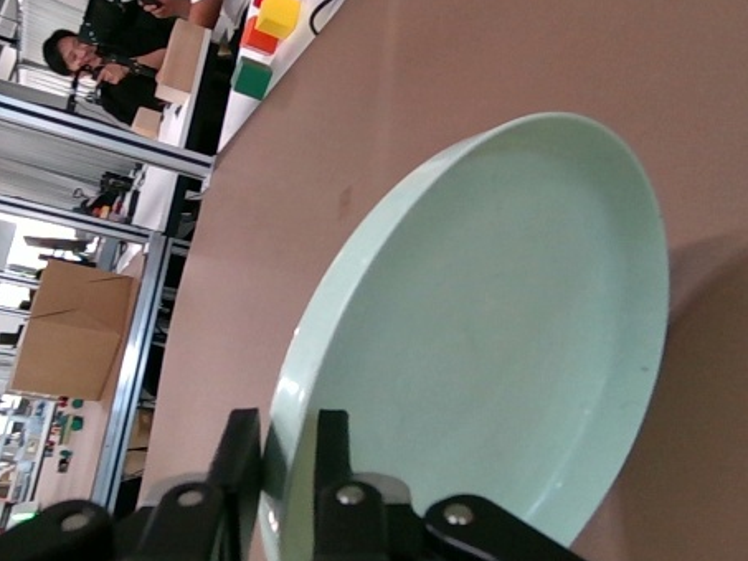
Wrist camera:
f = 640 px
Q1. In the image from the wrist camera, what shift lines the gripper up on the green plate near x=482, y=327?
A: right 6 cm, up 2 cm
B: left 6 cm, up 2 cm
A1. A

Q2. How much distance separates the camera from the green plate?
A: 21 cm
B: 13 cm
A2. A

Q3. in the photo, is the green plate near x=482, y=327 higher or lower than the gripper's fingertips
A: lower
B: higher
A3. B

